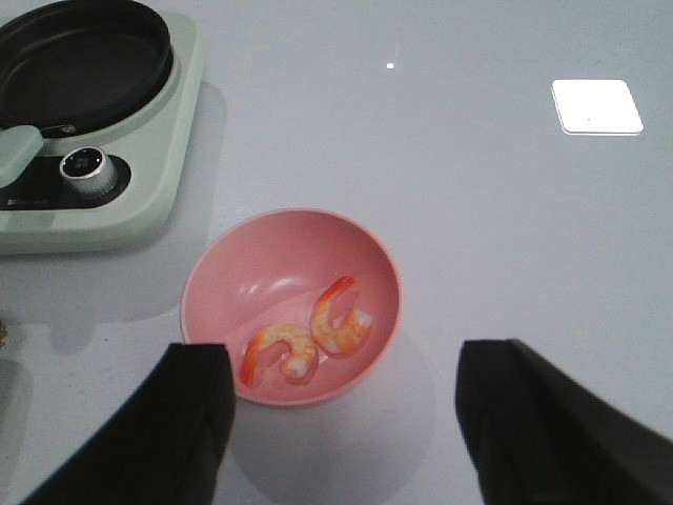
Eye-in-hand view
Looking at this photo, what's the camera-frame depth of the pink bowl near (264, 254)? 36.6cm.
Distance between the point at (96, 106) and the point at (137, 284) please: 13.8cm.
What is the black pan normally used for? Cooking or frying food
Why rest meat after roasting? Resting helps the meat keep more of its juices when it is cut.
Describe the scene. A pink bowl holding two shrimp sits on a pale grey surface. A light green appliance with a black pan on it is at the upper left, and a white patch is at the upper right. Two dark gripper fingers reach in from the bottom.
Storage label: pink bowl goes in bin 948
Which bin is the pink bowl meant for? The pink bowl is meant for bin 948.
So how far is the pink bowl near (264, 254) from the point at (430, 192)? 15.5cm.
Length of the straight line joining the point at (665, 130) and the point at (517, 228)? 18.0cm.
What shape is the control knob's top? Round
